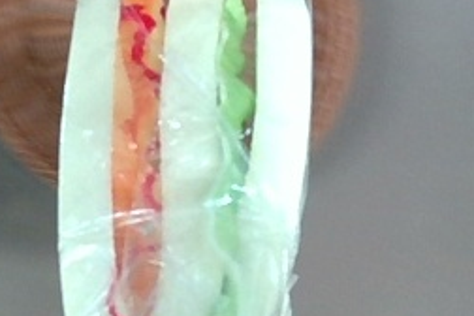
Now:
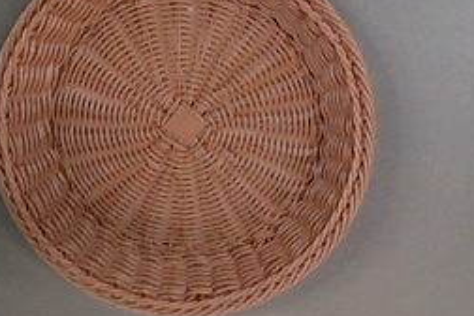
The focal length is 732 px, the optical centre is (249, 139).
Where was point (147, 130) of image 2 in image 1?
hidden
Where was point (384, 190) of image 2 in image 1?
[378, 61]
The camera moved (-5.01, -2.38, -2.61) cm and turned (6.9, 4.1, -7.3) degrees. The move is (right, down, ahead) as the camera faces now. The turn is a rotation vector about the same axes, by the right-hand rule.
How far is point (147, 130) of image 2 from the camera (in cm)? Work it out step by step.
Match in image 1: hidden, so can't triangulate
Depth by eye ≈ 59.4 cm
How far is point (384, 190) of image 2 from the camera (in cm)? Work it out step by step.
Match in image 1: (378, 61)
Lens distortion: small
Without the rotation = (378, 61) rotated by (-6.9, -4.1, 7.3) degrees = (327, 163)
Disparity in x = 327 - 384 = -57 px
Pixels from centre = 327 - 249 = 78 px
Depth = (focal length × move right - pixels from centre × move ahead) / disparity = (732 × (-5.01) - 78 × (-2.61)) / (-57) = (-3667.32 - (-203.58)) / (-57) = -3463.74 / (-57) = 60.8 cm
